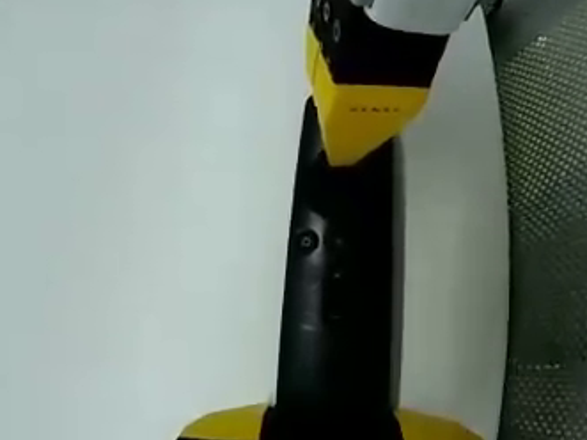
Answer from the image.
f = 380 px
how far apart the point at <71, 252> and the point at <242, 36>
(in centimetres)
I'd say 14.4 centimetres.

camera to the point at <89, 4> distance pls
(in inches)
The depth is 9.1 inches.

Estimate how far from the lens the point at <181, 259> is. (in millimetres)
I'd say 151 millimetres.

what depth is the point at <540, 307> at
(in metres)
It's roughly 0.120 metres from the lens.

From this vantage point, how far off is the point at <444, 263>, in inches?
5.4 inches.

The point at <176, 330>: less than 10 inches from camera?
yes

